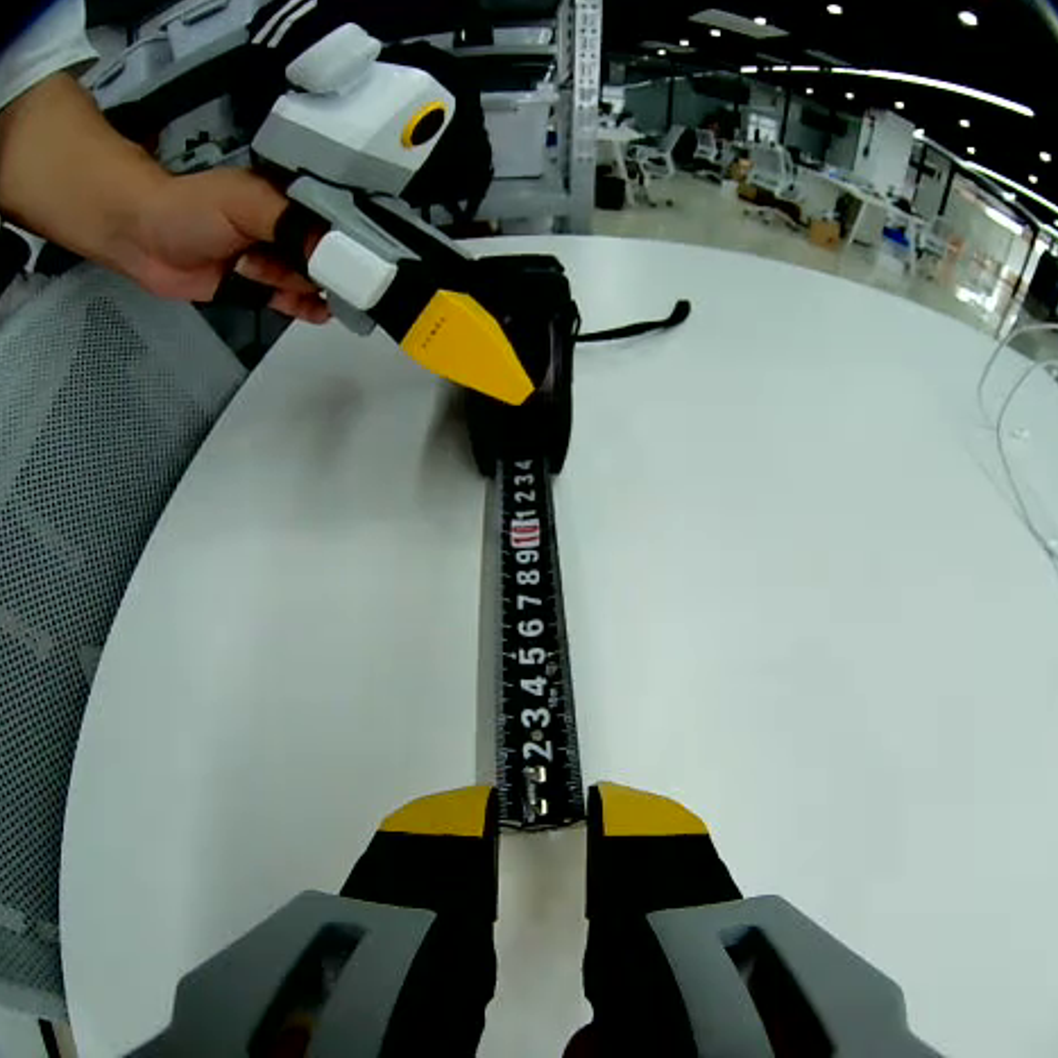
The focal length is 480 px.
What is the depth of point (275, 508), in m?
0.207
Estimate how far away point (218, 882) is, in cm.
10.6
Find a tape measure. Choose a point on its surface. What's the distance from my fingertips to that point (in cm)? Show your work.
Where the fingertips would meet: at (559, 767), depth ≈ 12.5 cm
Tape measure: at (535, 730), depth ≈ 11.6 cm
Forward = object depth - fingertip depth = 11.6 - 12.5 = -0.9 cm
Right of the fingertips ≈ -0.6 cm
Down from the fingertips ≈ -1.5 cm
Distance = sqrt(forward^2 + right^2 + down^2) = sqrt((-0.9)^2 + (-0.6)^2 + (-1.5)^2) = 1.8 cm
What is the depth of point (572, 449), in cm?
23.0
